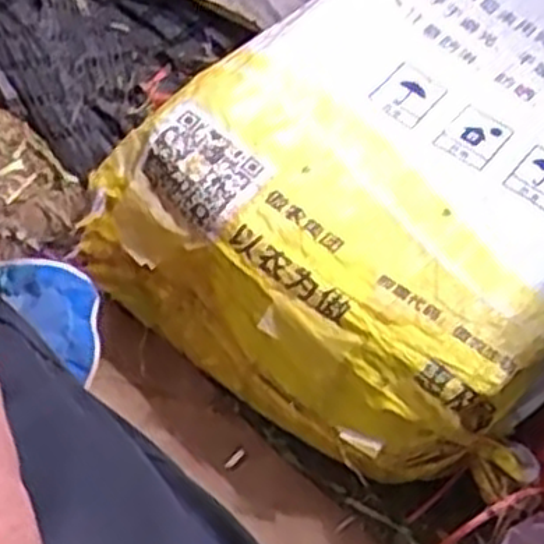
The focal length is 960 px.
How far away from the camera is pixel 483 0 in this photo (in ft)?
2.851

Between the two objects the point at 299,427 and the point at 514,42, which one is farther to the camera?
the point at 514,42

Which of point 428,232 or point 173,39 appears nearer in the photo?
point 428,232

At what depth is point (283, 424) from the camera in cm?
79.6

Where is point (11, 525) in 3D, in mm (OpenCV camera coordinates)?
(-78, 75, 277)

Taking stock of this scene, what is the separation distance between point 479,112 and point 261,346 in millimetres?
280

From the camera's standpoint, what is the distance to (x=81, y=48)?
1.015m

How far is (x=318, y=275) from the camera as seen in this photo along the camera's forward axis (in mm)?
719

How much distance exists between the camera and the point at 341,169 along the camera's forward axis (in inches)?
30.54

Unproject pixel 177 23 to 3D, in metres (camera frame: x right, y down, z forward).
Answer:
(-0.100, -0.261, 1.048)

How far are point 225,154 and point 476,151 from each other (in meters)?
0.210

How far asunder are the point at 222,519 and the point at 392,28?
1.882 ft

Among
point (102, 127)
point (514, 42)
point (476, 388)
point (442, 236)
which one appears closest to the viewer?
point (476, 388)

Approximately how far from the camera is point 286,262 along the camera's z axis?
28.47 inches

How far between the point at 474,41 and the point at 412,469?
1.234 ft

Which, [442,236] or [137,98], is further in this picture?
[137,98]

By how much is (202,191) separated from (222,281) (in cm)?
7.0

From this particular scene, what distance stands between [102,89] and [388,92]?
310mm

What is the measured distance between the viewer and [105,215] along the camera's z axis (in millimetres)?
775

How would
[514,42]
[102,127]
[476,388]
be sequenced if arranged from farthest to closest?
[102,127] > [514,42] > [476,388]

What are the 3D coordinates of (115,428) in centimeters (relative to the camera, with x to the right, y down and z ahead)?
(-6.7, 6.7, 40.3)

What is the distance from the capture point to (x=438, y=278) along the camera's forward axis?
0.736 metres

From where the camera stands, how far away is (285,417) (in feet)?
2.545
